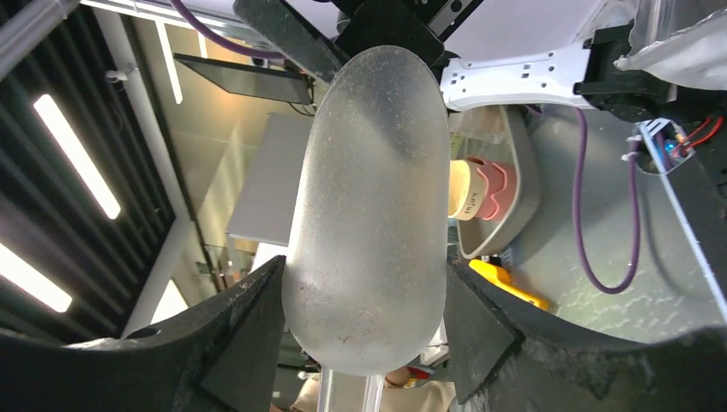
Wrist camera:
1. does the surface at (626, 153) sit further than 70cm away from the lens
No.
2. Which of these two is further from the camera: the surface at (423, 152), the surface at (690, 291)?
Farther: the surface at (690, 291)
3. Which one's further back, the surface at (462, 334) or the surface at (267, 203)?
I think the surface at (267, 203).
